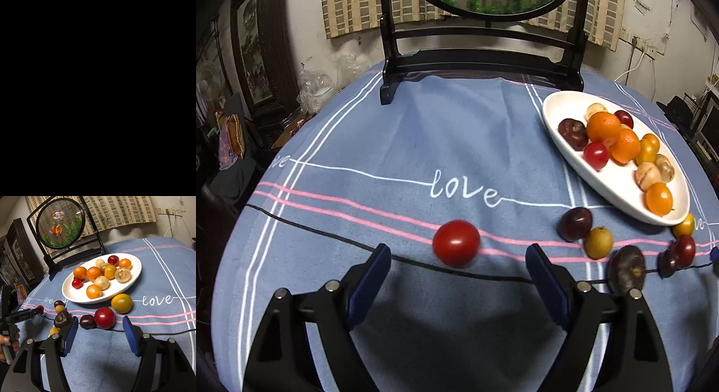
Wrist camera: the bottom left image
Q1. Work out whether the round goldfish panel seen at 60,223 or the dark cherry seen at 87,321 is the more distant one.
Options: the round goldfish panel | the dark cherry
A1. the round goldfish panel

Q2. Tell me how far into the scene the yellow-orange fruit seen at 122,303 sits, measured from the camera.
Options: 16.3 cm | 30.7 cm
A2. 16.3 cm

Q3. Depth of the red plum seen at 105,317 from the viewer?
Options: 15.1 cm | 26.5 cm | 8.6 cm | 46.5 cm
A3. 15.1 cm

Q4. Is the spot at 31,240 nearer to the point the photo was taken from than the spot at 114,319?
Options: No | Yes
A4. No

